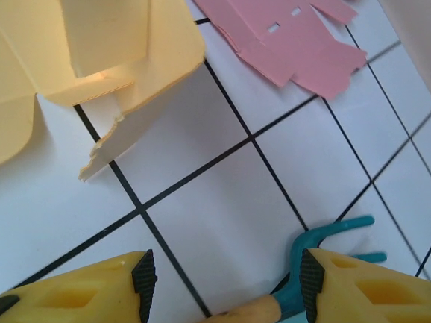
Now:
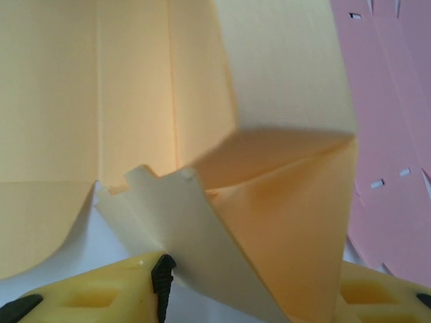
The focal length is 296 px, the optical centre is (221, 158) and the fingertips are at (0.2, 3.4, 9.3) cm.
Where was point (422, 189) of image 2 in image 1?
[316, 21]
